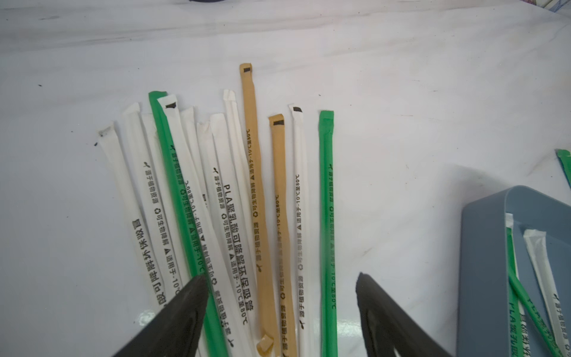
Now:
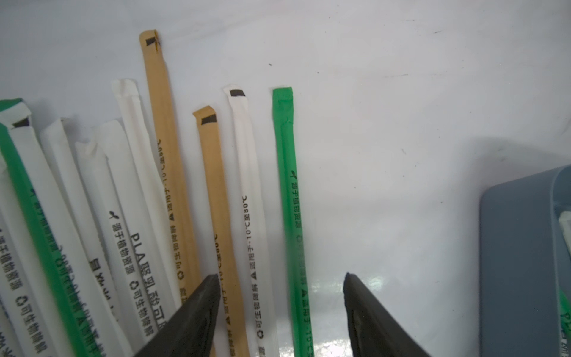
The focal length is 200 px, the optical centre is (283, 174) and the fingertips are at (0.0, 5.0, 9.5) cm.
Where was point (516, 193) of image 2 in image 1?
[484, 204]
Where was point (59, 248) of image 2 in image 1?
[185, 182]
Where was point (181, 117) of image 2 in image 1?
[260, 118]
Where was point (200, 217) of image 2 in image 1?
[267, 183]
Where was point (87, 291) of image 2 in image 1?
[200, 211]
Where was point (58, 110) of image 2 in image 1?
[188, 101]
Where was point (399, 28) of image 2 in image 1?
[408, 84]
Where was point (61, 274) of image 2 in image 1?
[183, 199]
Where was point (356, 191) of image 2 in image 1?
[372, 187]
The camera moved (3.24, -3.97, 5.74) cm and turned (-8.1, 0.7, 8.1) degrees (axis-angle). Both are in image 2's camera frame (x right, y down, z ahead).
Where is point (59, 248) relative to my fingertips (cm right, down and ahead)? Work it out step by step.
Match in image 1: (185, 182)
Lens distortion: small
Without the rotation = (185, 182) rotated by (8.1, -0.7, -8.1) degrees = (182, 168)
Disparity in x = 182 - 59 = 123 px
Pixels from centre = 182 - 283 = -101 px
Depth = (focal length × move right - pixels from centre × move ahead) / disparity = (200 × 3.24 - (-101) × 5.74) / 123 = (648 - (-579.74)) / 123 = 1227.74 / 123 = 10.0 cm
Right of the camera ≈ -11.2 cm
Down from the camera ≈ 3.5 cm
Offset = (right, down, depth) - fingertips = (-11.2, 3.5, 10.0) - (0.0, 5.0, 9.5) = (-11.2, -1.5, 0.5) cm
If I closed now, would that point be between the fingertips? no
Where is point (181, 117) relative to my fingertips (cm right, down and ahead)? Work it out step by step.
Match in image 1: (260, 118)
Lens distortion: small
Without the rotation = (260, 118) rotated by (8.1, -0.7, -8.1) degrees = (246, 90)
Disparity in x = 246 - 181 = 65 px
Pixels from centre = 246 - 283 = -37 px
Depth = (focal length × move right - pixels from centre × move ahead) / disparity = (200 × 3.24 - (-37) × 5.74) / 65 = (648 - (-212.38)) / 65 = 860.38 / 65 = 13.2 cm
Right of the camera ≈ -6.7 cm
Down from the camera ≈ -3.5 cm
Offset = (right, down, depth) - fingertips = (-6.7, -3.5, 13.2) - (0.0, 5.0, 9.5) = (-6.7, -8.5, 3.7) cm
If I closed now, would that point be between the fingertips? no
